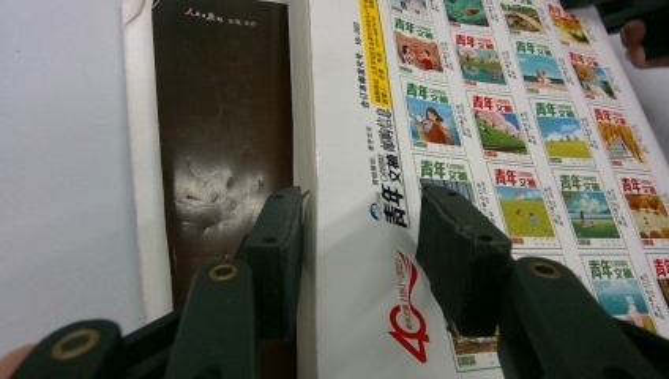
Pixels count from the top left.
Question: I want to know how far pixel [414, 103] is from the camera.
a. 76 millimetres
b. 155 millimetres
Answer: b

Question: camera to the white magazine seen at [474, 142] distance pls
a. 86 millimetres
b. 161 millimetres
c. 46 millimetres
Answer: b

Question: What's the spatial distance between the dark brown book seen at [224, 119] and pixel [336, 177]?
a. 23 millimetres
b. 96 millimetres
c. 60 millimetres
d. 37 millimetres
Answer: c

